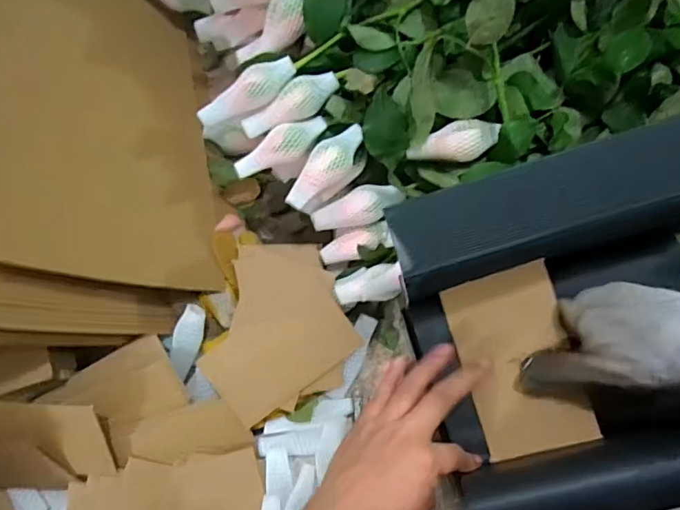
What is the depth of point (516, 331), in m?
0.379
